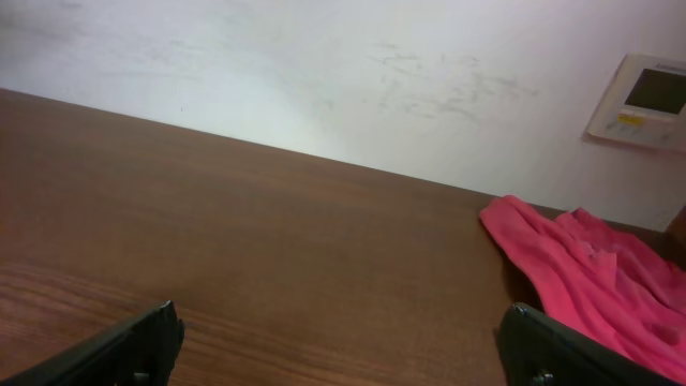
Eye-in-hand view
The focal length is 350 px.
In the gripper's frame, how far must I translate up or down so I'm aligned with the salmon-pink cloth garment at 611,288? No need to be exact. 177 mm down.
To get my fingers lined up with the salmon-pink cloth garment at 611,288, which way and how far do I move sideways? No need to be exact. 291 mm right.
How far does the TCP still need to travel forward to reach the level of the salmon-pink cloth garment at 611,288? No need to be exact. 224 mm.
